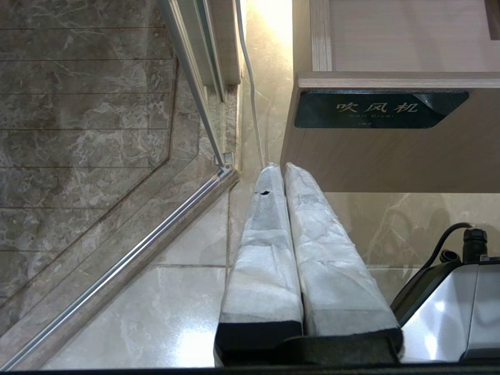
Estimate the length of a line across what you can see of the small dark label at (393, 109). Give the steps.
True size ≈ 9.7 cm
Opposite edges: (297, 109), (454, 109)
Size in pixels = 454 - 297 = 157 px
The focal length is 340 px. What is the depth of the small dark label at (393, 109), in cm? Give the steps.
Distance from the camera = focal length · true size / size in pixels = 340 · 9.7 / 157 = 21.0 cm
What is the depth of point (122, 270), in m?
0.538
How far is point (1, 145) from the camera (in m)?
0.608
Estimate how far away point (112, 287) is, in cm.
53.7
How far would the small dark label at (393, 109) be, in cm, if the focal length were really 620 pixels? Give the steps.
Distance from the camera = focal length · true size / size in pixels = 620 · 9.7 / 157 = 38.3 cm
